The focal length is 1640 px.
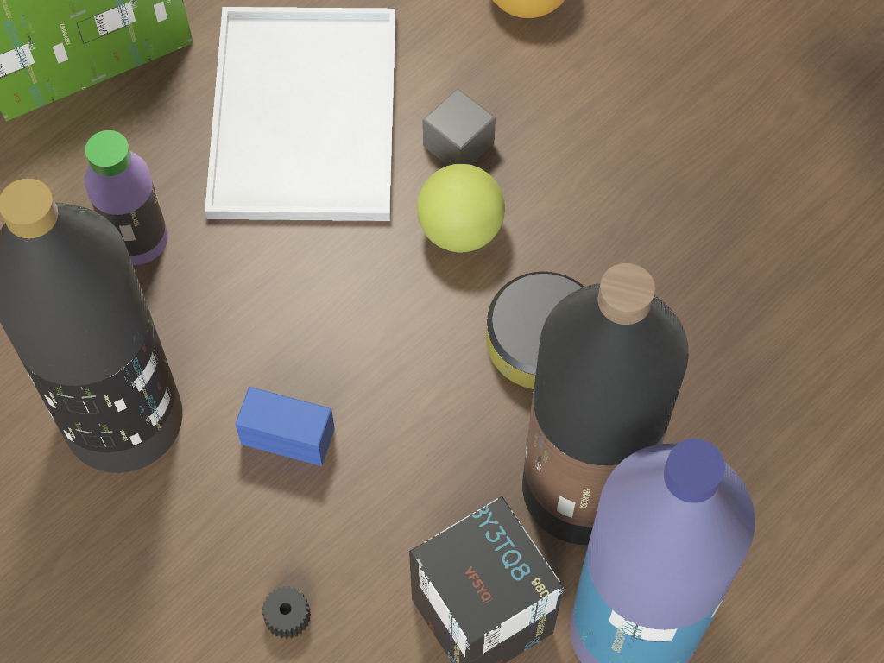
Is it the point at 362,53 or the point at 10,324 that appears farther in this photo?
the point at 362,53

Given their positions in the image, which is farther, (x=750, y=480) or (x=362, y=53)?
(x=362, y=53)

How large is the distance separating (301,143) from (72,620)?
1.351 feet

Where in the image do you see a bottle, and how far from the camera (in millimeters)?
(660,555), 890 millimeters

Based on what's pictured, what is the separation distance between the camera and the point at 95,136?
115.3 centimetres

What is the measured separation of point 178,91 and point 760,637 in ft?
2.04

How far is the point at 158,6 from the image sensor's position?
128.4cm

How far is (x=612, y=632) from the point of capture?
3.318 ft

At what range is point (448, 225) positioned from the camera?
47.64 inches

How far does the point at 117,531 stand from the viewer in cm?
116.2

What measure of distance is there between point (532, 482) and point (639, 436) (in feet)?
0.49

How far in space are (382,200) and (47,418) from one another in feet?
1.00

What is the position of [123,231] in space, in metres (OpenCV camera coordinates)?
(-0.234, -0.073, 1.208)

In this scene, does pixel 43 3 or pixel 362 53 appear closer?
pixel 43 3

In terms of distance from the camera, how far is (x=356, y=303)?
1241 mm

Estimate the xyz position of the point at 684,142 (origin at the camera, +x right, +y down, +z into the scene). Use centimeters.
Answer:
(19.2, -15.0, 130.3)

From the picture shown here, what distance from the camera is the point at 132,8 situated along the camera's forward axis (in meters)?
1.27

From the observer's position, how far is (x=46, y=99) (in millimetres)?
1312
